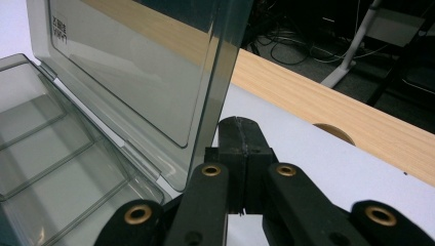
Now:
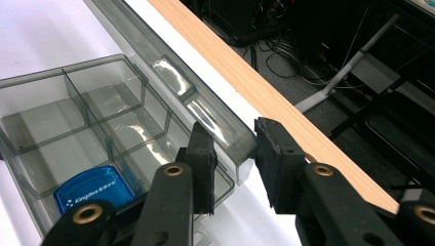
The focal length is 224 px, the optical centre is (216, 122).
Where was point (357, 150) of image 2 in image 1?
[403, 118]
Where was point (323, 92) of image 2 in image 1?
[342, 67]
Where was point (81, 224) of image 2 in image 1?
on the gripper
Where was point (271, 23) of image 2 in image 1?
[265, 15]
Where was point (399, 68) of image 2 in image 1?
[425, 11]
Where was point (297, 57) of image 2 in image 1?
[302, 41]
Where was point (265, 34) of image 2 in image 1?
[261, 28]
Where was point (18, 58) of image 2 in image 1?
out of view
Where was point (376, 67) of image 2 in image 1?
[394, 20]
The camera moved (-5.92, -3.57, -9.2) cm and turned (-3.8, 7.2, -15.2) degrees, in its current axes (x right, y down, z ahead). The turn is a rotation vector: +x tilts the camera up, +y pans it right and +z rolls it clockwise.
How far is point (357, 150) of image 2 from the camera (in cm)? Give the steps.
Match in image 1: (403, 118)
Lens distortion: small
Corrected for the turn = (403, 118) rotated by (3.8, -7.2, 15.2) degrees = (356, 146)
Parallax in y = 146 - 150 = -4 px, too small to triangulate
Estimated depth ~ 136.7 cm
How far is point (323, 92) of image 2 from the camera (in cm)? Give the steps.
Match in image 1: (342, 67)
Lens distortion: small
Corrected for the turn = (342, 67) rotated by (3.8, -7.2, 15.2) degrees = (320, 85)
Parallax in y = 85 - 92 = -7 px, too small to triangulate
Estimated depth ~ 154.3 cm
